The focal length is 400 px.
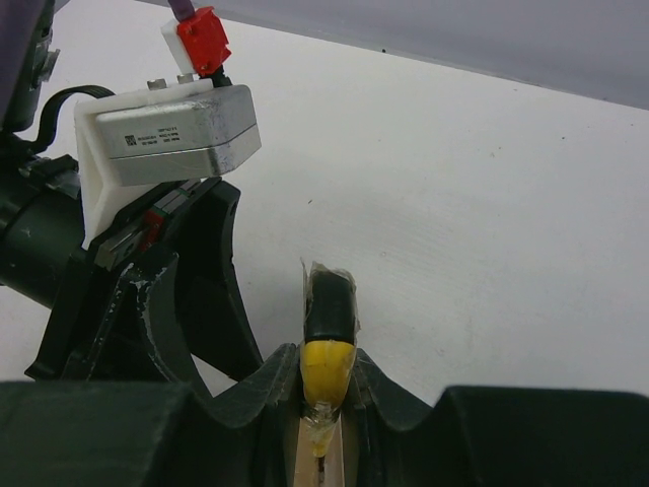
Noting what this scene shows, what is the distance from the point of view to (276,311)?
0.306 metres

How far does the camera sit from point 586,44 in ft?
1.111

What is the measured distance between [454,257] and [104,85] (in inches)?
18.72

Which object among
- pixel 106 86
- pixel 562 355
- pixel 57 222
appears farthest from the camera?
pixel 106 86

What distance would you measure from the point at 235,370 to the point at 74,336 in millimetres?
97

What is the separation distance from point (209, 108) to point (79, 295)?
86 mm

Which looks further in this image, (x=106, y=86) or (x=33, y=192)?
(x=106, y=86)

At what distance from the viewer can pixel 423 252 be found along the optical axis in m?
0.305

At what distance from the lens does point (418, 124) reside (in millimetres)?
369

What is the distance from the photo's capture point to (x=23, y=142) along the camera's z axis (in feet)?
0.564

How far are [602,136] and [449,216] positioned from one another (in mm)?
143

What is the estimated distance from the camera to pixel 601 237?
28.0 centimetres

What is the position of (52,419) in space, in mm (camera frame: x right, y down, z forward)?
(-23, 15, 34)

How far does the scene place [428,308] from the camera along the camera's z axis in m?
0.282

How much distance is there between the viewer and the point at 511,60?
381 mm

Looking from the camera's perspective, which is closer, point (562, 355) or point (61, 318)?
point (61, 318)

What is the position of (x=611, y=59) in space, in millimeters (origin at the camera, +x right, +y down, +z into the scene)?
(248, -156, 338)

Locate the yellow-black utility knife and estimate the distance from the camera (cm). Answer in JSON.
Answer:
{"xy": [327, 335], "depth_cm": 10.3}
